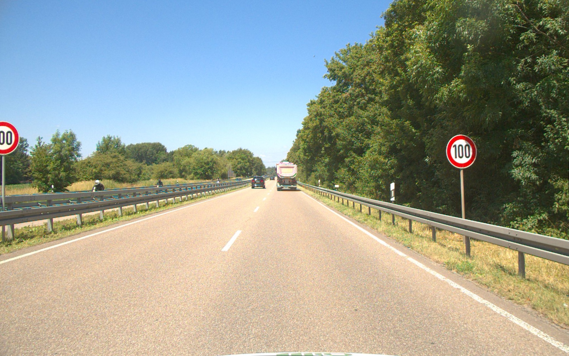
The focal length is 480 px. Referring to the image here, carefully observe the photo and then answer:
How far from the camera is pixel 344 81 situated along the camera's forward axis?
4718 cm

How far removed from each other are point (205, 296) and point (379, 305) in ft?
7.20

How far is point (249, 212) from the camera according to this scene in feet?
68.2

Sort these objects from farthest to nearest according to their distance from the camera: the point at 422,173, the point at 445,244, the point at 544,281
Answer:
the point at 422,173
the point at 445,244
the point at 544,281

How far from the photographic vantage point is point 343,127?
123 feet

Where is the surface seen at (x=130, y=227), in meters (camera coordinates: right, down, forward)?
(-4.76, 1.50, 14.37)

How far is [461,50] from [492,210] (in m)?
3.93

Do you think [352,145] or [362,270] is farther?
[352,145]

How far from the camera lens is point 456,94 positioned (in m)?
12.1

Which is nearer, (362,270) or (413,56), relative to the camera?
(362,270)

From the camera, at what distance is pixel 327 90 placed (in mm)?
49411

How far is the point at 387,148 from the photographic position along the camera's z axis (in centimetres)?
2129

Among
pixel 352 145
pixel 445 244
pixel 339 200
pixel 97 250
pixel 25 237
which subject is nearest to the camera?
pixel 97 250

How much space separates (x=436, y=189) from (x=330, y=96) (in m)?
35.9

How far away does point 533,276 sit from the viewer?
7279mm

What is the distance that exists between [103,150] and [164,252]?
234 feet

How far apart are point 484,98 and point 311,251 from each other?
5.52m

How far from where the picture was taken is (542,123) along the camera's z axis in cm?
1167

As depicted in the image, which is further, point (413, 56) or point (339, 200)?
point (339, 200)

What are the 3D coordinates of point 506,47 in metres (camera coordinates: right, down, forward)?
(5.76, -3.22, 12.67)

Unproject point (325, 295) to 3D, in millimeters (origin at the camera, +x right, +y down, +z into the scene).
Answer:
(473, 1503, 6260)

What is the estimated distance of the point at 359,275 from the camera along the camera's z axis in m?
7.65

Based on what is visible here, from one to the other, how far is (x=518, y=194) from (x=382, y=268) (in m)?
6.35
